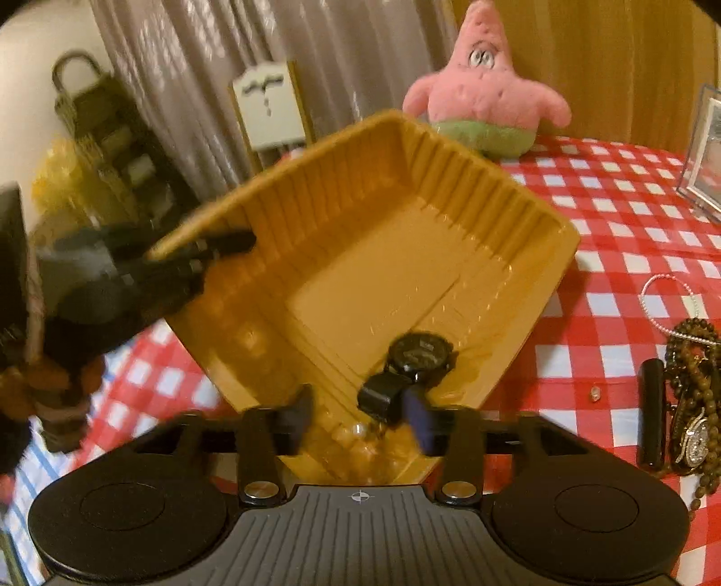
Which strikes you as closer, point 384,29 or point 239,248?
point 239,248

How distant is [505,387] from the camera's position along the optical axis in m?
0.210

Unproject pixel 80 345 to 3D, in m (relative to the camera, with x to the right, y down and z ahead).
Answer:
(-0.137, 0.017, 0.122)

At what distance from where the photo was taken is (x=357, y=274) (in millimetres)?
277

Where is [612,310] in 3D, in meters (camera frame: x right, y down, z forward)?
(0.208, -0.001, 0.221)

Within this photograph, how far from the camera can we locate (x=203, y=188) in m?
1.871

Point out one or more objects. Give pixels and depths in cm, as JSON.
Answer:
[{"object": "loose pearl earring", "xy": [358, 428], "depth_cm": 21.5}, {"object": "tilted yellow tray", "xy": [361, 271], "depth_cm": 27.9}]

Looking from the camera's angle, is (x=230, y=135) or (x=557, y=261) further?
(x=230, y=135)

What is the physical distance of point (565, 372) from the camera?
0.203 m

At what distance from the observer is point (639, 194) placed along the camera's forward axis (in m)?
0.307

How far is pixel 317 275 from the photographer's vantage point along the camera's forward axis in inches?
10.82

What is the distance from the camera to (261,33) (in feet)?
3.404

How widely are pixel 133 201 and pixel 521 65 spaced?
2032 millimetres

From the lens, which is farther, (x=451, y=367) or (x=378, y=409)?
(x=451, y=367)

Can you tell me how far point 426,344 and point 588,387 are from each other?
122mm

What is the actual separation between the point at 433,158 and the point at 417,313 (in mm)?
146

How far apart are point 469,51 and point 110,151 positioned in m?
2.015

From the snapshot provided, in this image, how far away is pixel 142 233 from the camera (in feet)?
0.613
